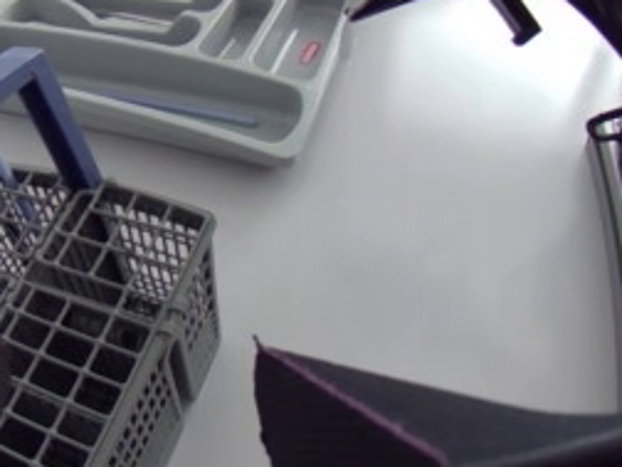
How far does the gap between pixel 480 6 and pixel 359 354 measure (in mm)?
490

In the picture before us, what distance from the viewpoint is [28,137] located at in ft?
1.48

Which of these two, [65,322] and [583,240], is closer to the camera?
[65,322]

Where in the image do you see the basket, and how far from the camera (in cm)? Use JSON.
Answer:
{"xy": [45, 339], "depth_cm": 22.0}

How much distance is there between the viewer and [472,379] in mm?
347

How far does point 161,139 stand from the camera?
443 millimetres

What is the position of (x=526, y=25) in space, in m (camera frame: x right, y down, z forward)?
(0.143, -0.124, 0.319)

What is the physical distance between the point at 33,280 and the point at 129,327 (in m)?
0.05

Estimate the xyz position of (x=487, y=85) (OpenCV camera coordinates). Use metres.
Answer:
(0.185, -0.144, 0.536)

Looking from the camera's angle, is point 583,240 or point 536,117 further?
point 536,117

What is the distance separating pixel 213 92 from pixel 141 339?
0.996ft

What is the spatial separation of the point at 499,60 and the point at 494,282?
28.6cm

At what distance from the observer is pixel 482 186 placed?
0.45 metres

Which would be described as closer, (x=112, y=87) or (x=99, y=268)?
(x=99, y=268)

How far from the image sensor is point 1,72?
17.9 centimetres

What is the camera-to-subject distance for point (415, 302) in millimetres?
379

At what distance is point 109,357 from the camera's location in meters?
0.21

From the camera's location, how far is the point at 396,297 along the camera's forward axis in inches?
14.97
